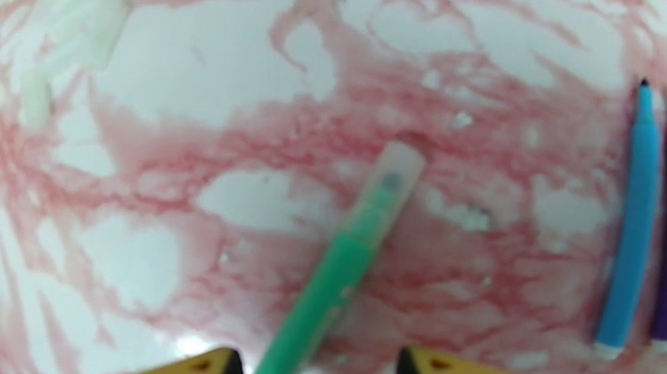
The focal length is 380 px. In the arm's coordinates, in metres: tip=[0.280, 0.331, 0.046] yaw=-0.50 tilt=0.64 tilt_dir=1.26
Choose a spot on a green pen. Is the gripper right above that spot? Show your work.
Green pen: at (329, 303)
Going straight down, the gripper lands at: (345, 334)
Offset right in the picture ≈ -0.004 m
Offset up in the picture ≈ 0.014 m
Picture right, in the arm's axes = (cos(yaw), sin(yaw)) = (cos(-0.50), sin(-0.50)) = (0.878, -0.479)
Picture up, in the arm's axes = (-sin(yaw), cos(yaw)) = (0.479, 0.878)
Move = offset right * picture right + offset up * picture up = -0.004 * (0.878, -0.479) + 0.014 * (0.479, 0.878) = (0.003, 0.014) m
Target = tip + move = (0.280, 0.331) + (0.003, 0.014) = (0.283, 0.345) m
Length of the move = sqrt(0.003^2 + 0.014^2) = 0.014 m
Lined up (within 0.02 m)? 0.014 < 0.02, so yes
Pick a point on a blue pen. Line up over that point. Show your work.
Blue pen: at (631, 221)
Going straight down, the gripper lands at: (345, 334)
Offset right in the picture ≈ 0.120 m
Offset up in the picture ≈ 0.035 m
Picture right, in the arm's axes = (cos(yaw), sin(yaw)) = (cos(-0.50), sin(-0.50)) = (0.878, -0.479)
Picture up, in the arm's axes = (-sin(yaw), cos(yaw)) = (0.479, 0.878)
Move = offset right * picture right + offset up * picture up = 0.120 * (0.878, -0.479) + 0.035 * (0.479, 0.878) = (0.122, -0.027) m
Target = tip + move = (0.280, 0.331) + (0.122, -0.027) = (0.402, 0.304) m
Length of the move = sqrt(0.122^2 + (-0.027)^2) = 0.125 m
Lined up before the move (within 0.02 m)? 0.125 >= 0.02, so no
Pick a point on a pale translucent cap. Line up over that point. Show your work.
Pale translucent cap: at (393, 181)
Going straight down, the gripper lands at: (345, 334)
Offset right in the picture ≈ 0.019 m
Offset up in the picture ≈ 0.056 m
Picture right, in the arm's axes = (cos(yaw), sin(yaw)) = (cos(-0.50), sin(-0.50)) = (0.878, -0.479)
Picture up, in the arm's axes = (-sin(yaw), cos(yaw)) = (0.479, 0.878)
Move = offset right * picture right + offset up * picture up = 0.019 * (0.878, -0.479) + 0.056 * (0.479, 0.878) = (0.044, 0.040) m
Target = tip + move = (0.280, 0.331) + (0.044, 0.040) = (0.324, 0.371) m
Length of the move = sqrt(0.044^2 + 0.040^2) = 0.059 m
Lined up before the move (within 0.02 m)? 0.059 >= 0.02, so no
